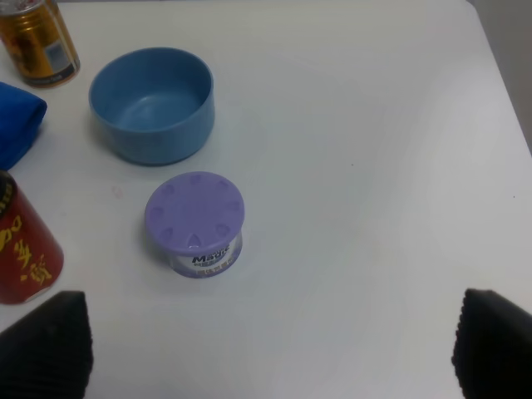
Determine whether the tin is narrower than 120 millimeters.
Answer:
Yes
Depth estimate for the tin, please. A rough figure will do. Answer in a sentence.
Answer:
The distance between the lens and the tin is 384 millimeters.
